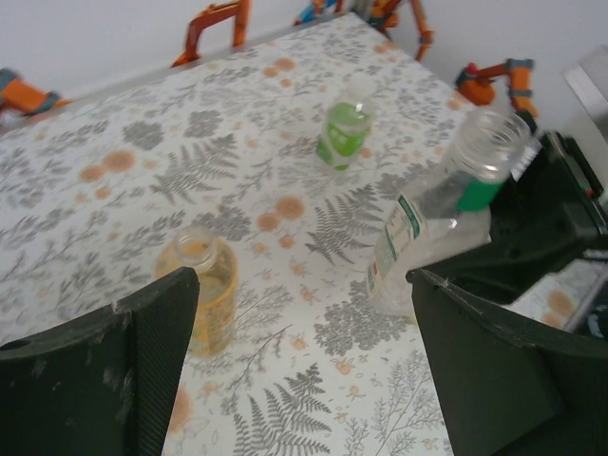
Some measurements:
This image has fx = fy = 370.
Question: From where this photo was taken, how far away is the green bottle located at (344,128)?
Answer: That's 498 mm.

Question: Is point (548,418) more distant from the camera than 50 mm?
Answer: yes

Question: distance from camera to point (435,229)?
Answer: I'd estimate 258 mm.

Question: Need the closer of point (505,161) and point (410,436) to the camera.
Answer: Should be point (505,161).

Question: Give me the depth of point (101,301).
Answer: That's 423 mm.

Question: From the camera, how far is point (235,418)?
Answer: Depth: 385 mm.

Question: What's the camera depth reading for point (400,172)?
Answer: That's 607 mm.

